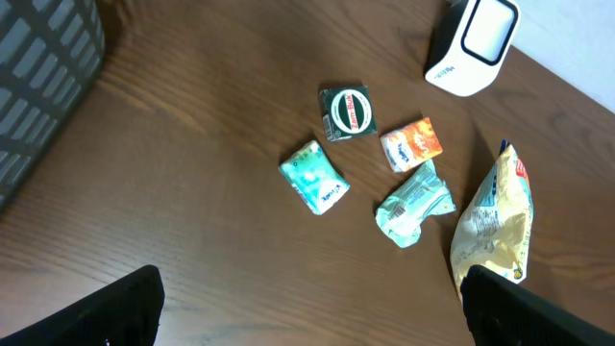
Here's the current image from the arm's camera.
left/right distance from the fingertips to the orange packet at (410, 144)
A: right by 0.13 m
B: left by 0.13 m

A

depth of the orange packet at (410, 144)
A: 0.15 m
B: 0.41 m
C: 0.30 m
D: 0.21 m

B

Tell the distance of the fingers tips to the teal packet at (310, 174).
A: 0.26 m
B: 0.16 m
C: 0.10 m
D: 0.06 m

A

